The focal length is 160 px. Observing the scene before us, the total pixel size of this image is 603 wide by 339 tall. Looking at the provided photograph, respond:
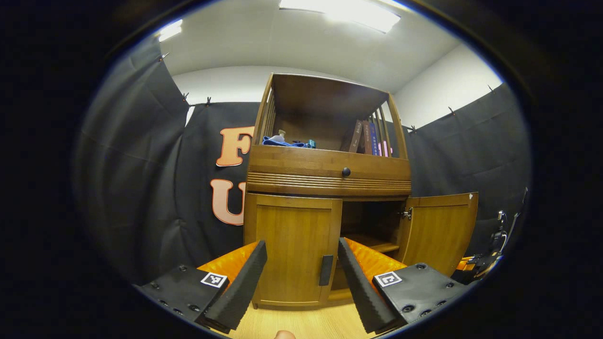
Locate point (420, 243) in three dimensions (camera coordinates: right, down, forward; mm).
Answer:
(397, 275, 332)

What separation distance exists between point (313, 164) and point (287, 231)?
0.743ft

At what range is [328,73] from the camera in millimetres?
1918

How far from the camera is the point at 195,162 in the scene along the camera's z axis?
2.735 ft

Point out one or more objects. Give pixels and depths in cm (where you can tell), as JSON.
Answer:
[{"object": "round black knob", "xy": [346, 171], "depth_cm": 42.5}, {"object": "blue cloth", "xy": [284, 141]}]

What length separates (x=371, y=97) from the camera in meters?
0.656

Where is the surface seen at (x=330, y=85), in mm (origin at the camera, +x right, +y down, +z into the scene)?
(140, -456, 622)

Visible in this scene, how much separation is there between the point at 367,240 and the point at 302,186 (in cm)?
46.1

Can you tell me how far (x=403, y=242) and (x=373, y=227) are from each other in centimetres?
27.4

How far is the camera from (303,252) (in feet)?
1.239

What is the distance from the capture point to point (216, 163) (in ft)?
2.915

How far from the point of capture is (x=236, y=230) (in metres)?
0.828

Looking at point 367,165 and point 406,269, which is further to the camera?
point 367,165

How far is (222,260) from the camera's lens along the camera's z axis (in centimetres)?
9.1

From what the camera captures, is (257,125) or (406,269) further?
(257,125)

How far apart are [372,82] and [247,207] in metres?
2.734

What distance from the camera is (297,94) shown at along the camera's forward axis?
2.264 feet

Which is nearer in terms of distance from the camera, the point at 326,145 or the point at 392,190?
the point at 392,190
